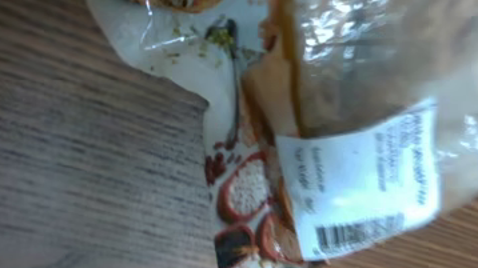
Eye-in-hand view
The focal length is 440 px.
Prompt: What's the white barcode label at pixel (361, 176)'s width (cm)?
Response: The white barcode label at pixel (361, 176): about 3.7 centimeters.

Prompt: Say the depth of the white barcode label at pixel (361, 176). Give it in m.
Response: Around 0.106 meters.

